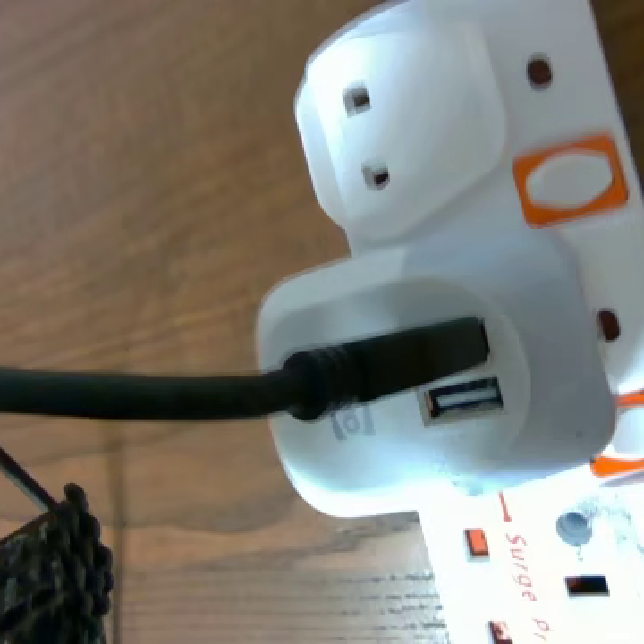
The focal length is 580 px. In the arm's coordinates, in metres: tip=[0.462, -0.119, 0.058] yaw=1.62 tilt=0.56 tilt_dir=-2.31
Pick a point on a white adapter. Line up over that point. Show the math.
White adapter: at (505, 423)
Where the gripper would land: (396, 507)
Error right in the picture ≈ 0.020 m
Error up in the picture ≈ 0.018 m
Picture right, in the arm's axes = (cos(yaw), sin(yaw)) = (cos(1.62), sin(1.62)) = (-0.049, 0.999)
Picture up, in the arm's axes = (-sin(yaw), cos(yaw)) = (-0.999, -0.049)
Move = error right × picture right + error up × picture up = 0.020 × (-0.049, 0.999) + 0.018 × (-0.999, -0.049) = (-0.019, 0.019) m
New position = tip + move = (0.462, -0.119) + (-0.019, 0.019) = (0.443, -0.100) m
Distance to move = √((-0.019)² + 0.019²) = 0.027 m
Lined up to begin with (within 0.02 m)? 0.027 ≥ 0.02, so no
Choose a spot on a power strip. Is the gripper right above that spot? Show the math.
Power strip: at (496, 131)
Where the gripper would land: (396, 507)
Error right in the picture ≈ 0.012 m
Error up in the picture ≈ 0.074 m
Picture right, in the arm's axes = (cos(yaw), sin(yaw)) = (cos(1.62), sin(1.62)) = (-0.049, 0.999)
Picture up, in the arm's axes = (-sin(yaw), cos(yaw)) = (-0.999, -0.049)
Move = error right × picture right + error up × picture up = 0.012 × (-0.049, 0.999) + 0.074 × (-0.999, -0.049) = (-0.075, 0.008) m
New position = tip + move = (0.462, -0.119) + (-0.075, 0.008) = (0.387, -0.111) m
Distance to move = √((-0.075)² + 0.008²) = 0.075 m
Lined up (within 0.02 m)? 0.075 ≥ 0.02, so no
